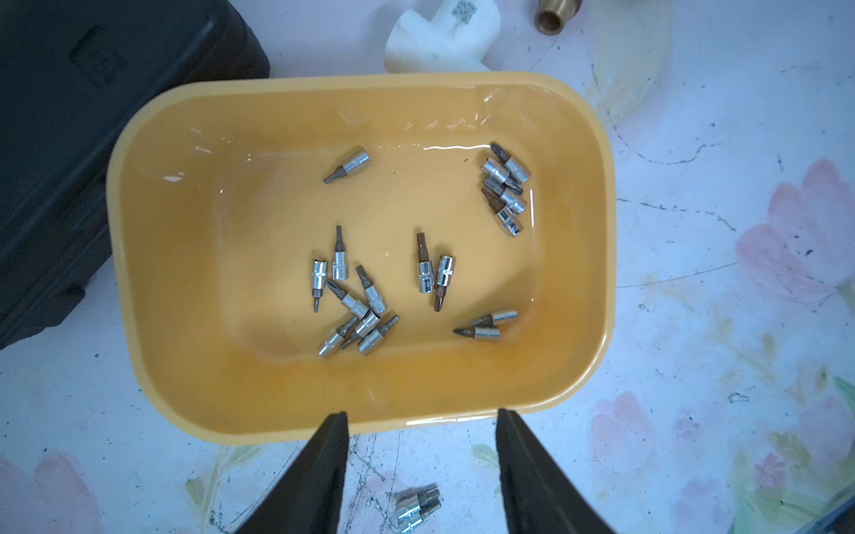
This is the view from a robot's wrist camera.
Turned upside down by a half turn, would the image show the shallow yellow plastic storage box at (227, 214) in its left half?
(1) yes
(2) no
Answer: 2
Someone sharing the camera's viewpoint is told to glance toward the black tool case at (90, 56). With 12 o'clock straight ahead, should they glance nearer 9 o'clock or 3 o'clock?
(1) 3 o'clock
(2) 9 o'clock
Answer: 2
